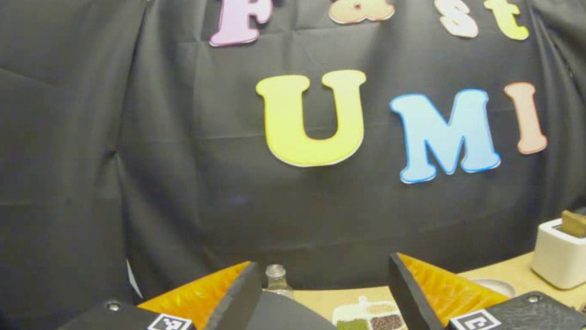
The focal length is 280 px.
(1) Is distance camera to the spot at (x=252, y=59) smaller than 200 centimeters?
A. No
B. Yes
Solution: B. Yes
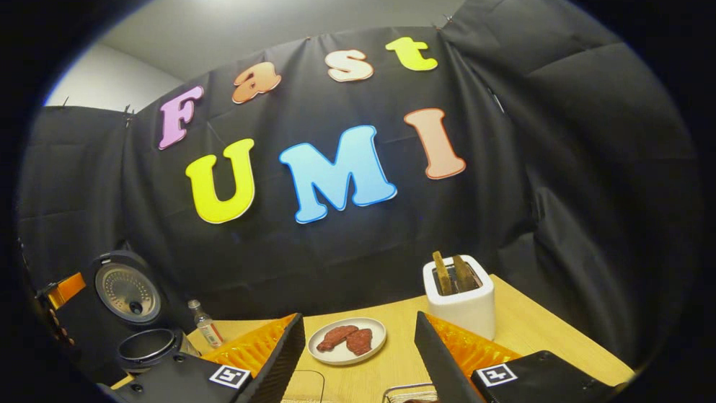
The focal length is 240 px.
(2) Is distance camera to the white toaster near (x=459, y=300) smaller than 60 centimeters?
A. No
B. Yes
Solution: B. Yes
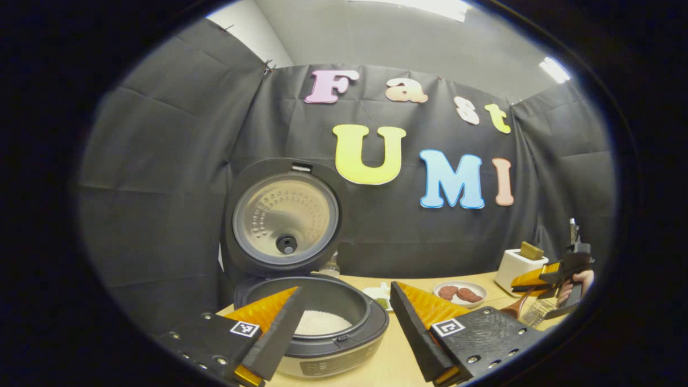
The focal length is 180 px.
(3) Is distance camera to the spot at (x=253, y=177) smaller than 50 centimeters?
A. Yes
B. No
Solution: A. Yes
